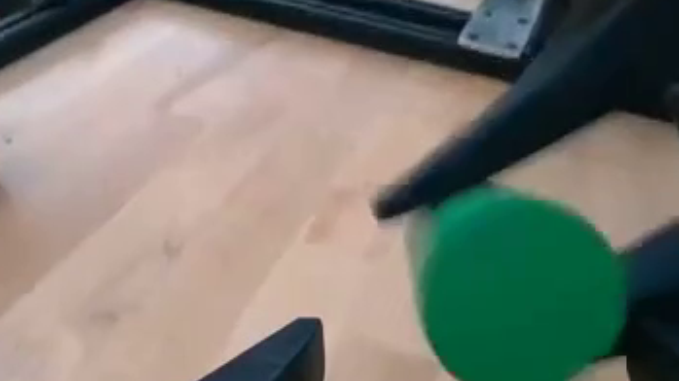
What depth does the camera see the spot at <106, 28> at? approx. 0.525m
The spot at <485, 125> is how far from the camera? approx. 0.113m
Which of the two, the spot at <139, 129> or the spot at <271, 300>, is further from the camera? the spot at <139, 129>
